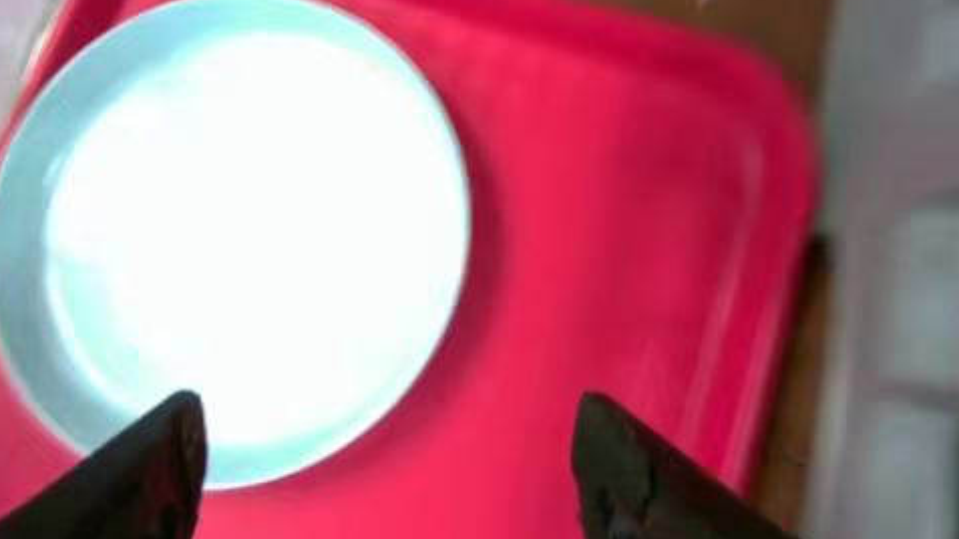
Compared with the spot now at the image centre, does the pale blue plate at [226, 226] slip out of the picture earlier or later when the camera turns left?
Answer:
later
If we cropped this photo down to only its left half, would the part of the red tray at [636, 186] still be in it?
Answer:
no
